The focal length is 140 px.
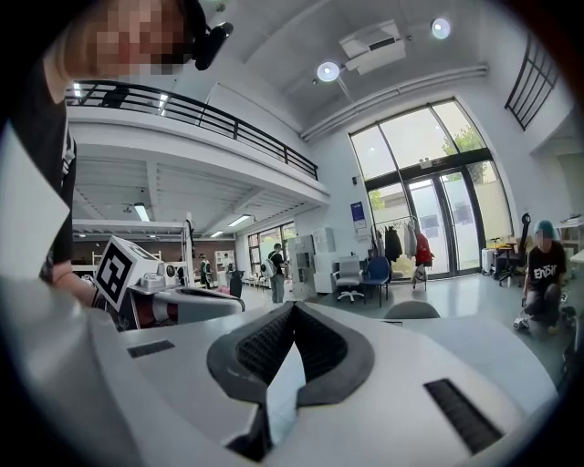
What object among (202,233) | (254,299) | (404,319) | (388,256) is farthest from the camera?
(202,233)

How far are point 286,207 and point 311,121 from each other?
318.8 cm

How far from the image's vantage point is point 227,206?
3.63 metres

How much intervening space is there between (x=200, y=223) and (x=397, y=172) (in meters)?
6.50

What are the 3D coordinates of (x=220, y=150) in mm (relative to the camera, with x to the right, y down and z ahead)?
(-1102, -1250, 1705)

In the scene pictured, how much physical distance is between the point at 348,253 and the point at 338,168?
8.004 ft

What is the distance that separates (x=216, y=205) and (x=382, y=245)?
4.35m

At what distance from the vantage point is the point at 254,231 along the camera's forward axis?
5619mm

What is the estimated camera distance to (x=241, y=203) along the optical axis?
10.561 ft

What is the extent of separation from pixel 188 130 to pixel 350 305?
3.83 meters

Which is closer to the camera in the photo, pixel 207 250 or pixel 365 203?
pixel 365 203

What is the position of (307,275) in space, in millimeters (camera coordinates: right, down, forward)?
(350, 1184, 3789)

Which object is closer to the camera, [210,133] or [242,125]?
[210,133]

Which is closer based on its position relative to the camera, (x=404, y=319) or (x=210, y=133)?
(x=404, y=319)

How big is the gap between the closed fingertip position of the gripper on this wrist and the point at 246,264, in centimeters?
574.9

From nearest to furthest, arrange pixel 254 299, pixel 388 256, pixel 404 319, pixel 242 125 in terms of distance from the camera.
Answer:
1. pixel 404 319
2. pixel 242 125
3. pixel 388 256
4. pixel 254 299

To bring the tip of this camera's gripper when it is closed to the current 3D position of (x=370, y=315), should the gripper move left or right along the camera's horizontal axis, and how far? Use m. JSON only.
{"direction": "right", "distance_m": 1.230}

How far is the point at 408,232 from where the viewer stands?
238.4 cm

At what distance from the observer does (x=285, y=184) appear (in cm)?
261.4

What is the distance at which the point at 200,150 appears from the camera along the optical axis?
148.6 cm

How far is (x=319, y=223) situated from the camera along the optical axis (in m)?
4.03

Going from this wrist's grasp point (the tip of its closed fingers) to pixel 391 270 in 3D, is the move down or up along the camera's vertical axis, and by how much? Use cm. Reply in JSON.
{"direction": "down", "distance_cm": 79.2}

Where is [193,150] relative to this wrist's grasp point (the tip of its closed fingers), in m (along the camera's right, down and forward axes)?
(-1.338, -1.179, 1.314)

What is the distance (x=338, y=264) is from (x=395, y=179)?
271.6 cm

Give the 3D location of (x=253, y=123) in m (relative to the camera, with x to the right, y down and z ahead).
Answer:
(-0.983, -2.626, 2.666)

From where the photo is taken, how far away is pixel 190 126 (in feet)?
4.23

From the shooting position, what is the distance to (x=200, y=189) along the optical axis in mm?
2532
